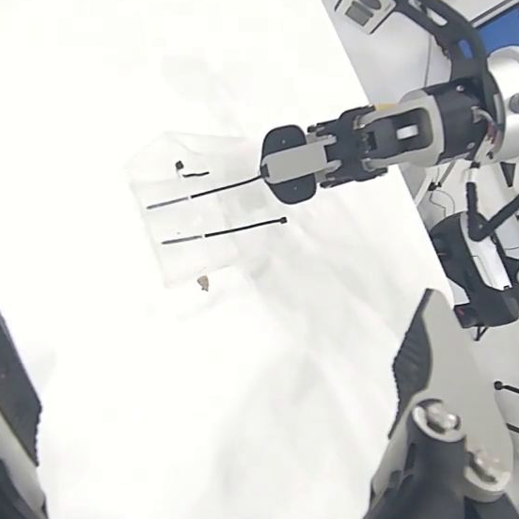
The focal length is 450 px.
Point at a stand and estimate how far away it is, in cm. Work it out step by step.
Pixel: (196, 149)
Endpoints: (165, 134), (238, 260)
Size in the image = √((238 − 165)² + (260 − 134)²) = 146 px
Actual size ≈ 11.5 cm
Distance from the camera = focal length × actual size / size in the image = 450 × 11.5 / 146 = 35.4 cm
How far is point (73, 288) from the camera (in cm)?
25.0
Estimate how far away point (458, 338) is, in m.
0.10
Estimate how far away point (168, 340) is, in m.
0.29
